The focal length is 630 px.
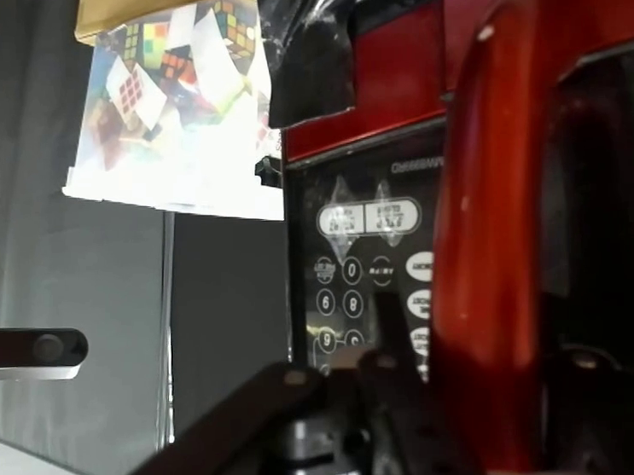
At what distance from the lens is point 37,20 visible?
186.8 cm

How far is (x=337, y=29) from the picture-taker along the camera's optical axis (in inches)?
8.46

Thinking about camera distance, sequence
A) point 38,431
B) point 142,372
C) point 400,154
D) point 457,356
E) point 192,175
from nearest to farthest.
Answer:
point 457,356 < point 400,154 < point 192,175 < point 142,372 < point 38,431

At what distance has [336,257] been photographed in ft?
0.730

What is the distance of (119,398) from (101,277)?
300mm

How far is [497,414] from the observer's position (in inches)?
4.97

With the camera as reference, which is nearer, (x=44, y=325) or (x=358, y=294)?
(x=358, y=294)

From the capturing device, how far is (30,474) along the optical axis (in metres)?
3.498

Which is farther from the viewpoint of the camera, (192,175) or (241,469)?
(192,175)

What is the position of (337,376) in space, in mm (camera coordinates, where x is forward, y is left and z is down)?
(128, -4, 29)

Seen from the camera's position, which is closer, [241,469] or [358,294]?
[241,469]

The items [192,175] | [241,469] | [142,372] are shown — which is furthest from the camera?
[142,372]

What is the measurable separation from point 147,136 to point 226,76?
0.153m

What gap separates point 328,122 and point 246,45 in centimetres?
68.6

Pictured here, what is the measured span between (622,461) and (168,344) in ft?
4.426

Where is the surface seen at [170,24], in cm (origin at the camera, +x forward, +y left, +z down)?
(92.8, 21.2, -30.9)

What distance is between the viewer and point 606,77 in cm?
16.6

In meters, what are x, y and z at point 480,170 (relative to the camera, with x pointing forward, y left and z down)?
(0.139, -0.037, -0.015)

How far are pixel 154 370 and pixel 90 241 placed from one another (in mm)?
413

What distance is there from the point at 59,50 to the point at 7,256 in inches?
24.50

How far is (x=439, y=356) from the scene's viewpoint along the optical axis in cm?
13.6

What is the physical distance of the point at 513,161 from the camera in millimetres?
138

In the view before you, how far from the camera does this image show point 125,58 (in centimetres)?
99.5
